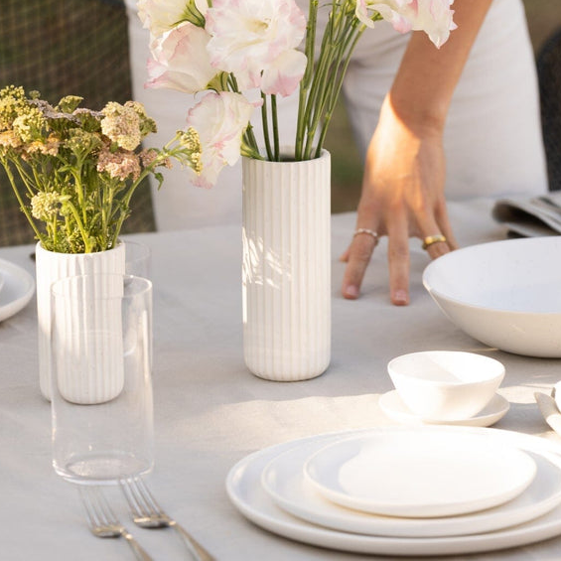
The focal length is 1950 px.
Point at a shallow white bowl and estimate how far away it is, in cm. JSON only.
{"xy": [446, 382], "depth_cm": 144.7}
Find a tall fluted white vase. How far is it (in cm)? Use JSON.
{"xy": [286, 266], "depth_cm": 155.7}
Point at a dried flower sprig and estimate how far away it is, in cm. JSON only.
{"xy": [79, 165], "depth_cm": 147.8}
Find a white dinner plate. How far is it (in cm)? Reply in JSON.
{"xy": [497, 539], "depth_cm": 126.7}
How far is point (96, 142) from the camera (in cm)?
147.3
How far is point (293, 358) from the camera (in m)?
1.57
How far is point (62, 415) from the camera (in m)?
1.41
